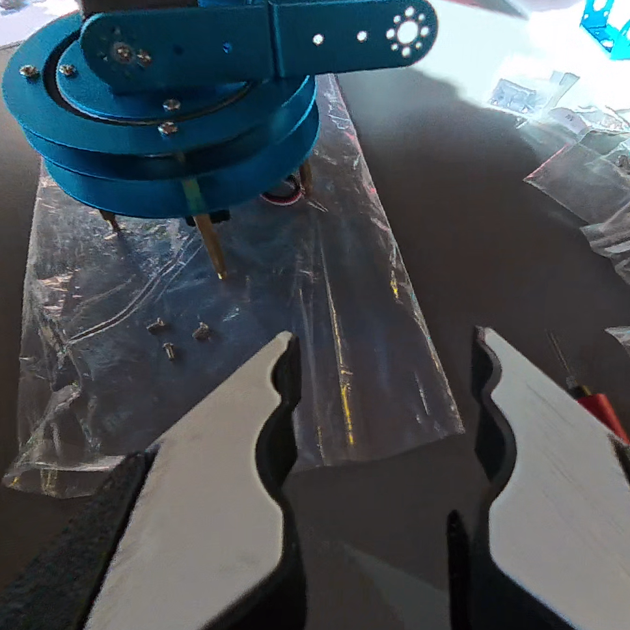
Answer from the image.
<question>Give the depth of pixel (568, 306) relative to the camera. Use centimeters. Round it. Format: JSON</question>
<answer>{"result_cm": 23}</answer>
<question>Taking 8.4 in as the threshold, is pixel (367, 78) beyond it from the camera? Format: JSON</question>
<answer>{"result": true}</answer>
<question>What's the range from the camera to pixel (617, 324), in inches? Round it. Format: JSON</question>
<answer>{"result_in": 9}</answer>
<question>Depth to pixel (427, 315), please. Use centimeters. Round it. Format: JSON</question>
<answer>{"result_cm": 24}</answer>
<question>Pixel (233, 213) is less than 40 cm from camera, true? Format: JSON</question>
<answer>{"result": true}</answer>
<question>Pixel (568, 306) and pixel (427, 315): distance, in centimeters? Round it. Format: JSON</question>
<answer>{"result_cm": 7}</answer>
